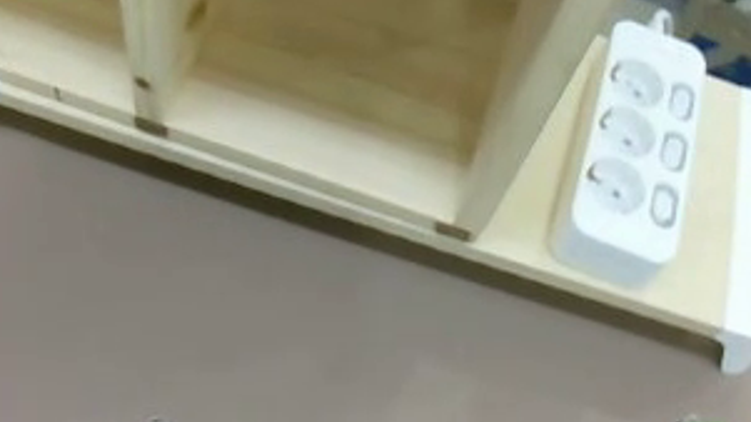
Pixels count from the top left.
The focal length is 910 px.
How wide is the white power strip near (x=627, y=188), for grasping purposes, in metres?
0.07 m or so.

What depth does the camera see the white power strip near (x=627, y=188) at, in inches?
21 in or so.

